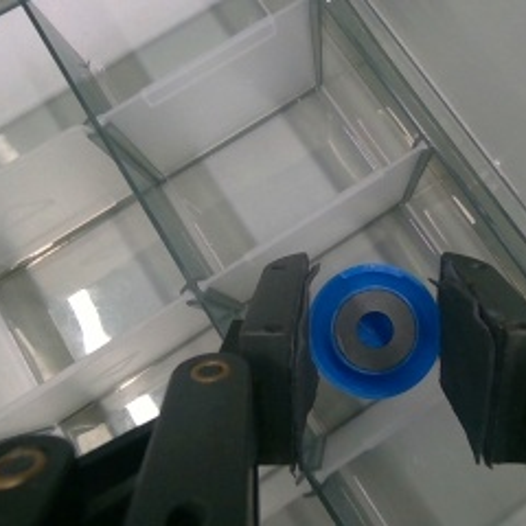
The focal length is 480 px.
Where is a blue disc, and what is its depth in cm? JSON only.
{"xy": [373, 310], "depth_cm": 9.3}
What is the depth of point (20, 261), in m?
0.15
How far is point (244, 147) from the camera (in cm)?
15.6
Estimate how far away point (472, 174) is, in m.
0.15
